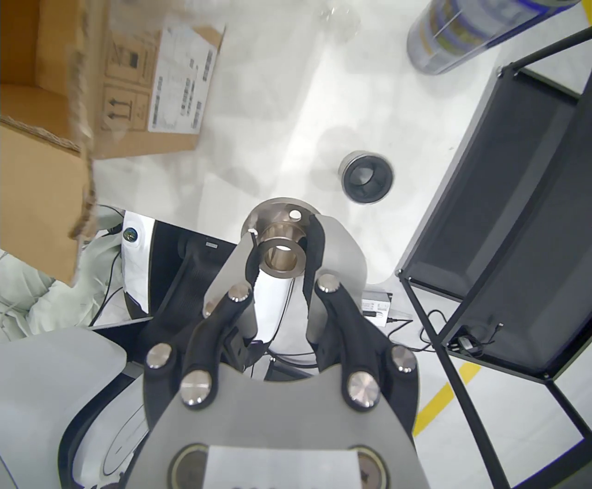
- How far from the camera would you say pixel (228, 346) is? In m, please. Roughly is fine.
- 0.08 m
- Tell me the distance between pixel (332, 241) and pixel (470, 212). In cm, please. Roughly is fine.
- 96 cm
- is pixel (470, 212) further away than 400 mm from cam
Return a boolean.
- true
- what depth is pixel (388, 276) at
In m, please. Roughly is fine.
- 0.33 m
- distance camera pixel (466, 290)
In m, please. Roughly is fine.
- 0.88 m
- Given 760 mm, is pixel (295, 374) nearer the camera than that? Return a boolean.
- false
